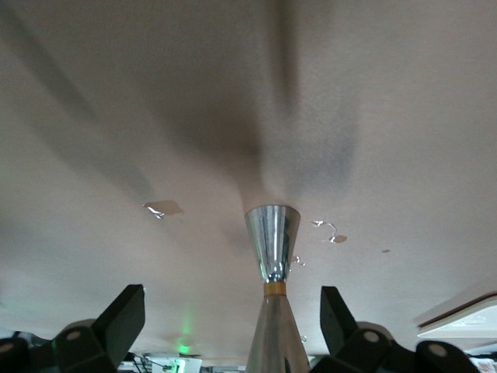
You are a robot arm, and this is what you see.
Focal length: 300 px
Question: How far away from the fingertips is the small metal jigger, in m? Format: JSON
Answer: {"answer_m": 0.03}

